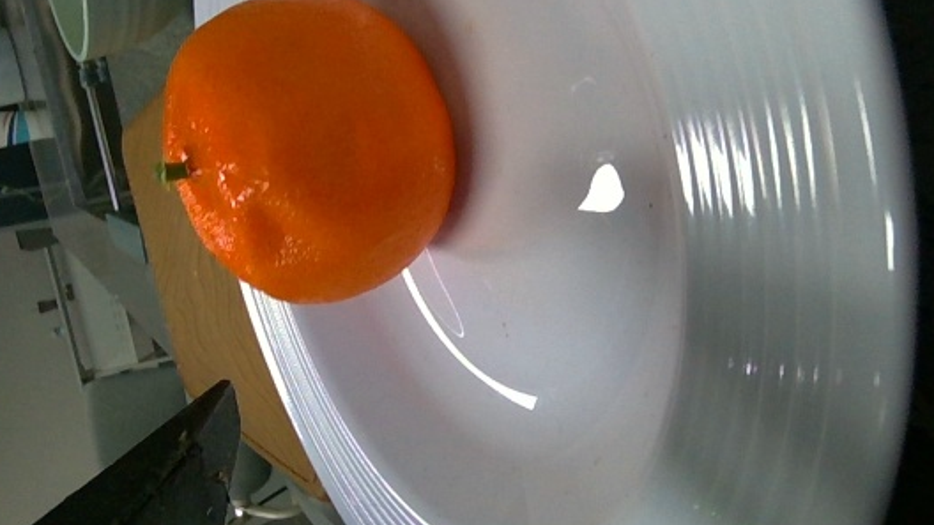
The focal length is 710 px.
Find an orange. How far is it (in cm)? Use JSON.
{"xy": [306, 122], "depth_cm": 14.0}
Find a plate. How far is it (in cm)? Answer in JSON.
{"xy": [605, 432], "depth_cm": 13.3}
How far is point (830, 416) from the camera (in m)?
0.073
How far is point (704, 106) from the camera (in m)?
0.079
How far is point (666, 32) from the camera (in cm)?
8.1
